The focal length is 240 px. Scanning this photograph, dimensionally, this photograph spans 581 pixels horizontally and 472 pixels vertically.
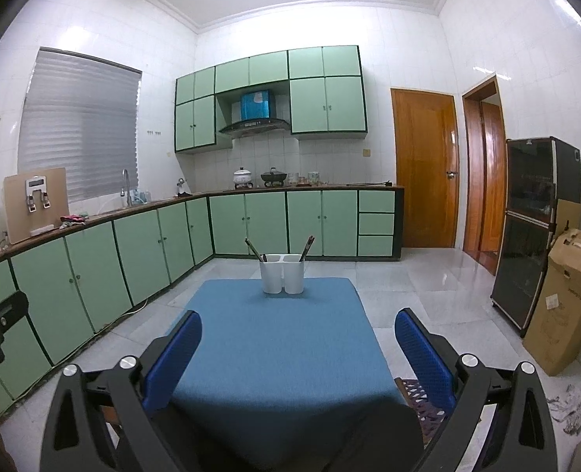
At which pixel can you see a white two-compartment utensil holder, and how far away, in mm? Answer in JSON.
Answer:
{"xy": [277, 273], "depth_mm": 812}

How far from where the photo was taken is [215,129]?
258.9 centimetres

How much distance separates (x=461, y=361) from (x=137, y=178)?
2.822 meters

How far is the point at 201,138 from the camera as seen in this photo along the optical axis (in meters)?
2.644

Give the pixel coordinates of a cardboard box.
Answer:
(567, 295)

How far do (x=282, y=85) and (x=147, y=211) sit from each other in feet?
6.501

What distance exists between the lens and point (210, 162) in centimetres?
316.4

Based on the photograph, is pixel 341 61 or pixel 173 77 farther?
pixel 173 77

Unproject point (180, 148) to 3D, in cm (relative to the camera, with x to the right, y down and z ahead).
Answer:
(-143.0, -113.8, 273.6)

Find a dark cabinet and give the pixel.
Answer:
[533,226]

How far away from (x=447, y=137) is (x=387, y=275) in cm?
197.7

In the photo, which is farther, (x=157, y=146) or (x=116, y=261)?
(x=157, y=146)

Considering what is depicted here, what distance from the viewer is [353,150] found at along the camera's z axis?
2723 millimetres

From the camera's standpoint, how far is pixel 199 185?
10.738 feet

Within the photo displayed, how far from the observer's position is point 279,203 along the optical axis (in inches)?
99.34

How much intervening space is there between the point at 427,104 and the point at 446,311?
2483mm

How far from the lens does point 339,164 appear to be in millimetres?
2801

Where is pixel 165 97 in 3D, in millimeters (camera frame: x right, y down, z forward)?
(-1623, -1781, 2409)

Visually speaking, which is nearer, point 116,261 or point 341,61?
point 116,261

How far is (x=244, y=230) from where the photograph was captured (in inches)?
106.07

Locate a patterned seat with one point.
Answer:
(419, 398)

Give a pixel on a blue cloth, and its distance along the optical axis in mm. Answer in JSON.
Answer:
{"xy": [275, 347], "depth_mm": 549}
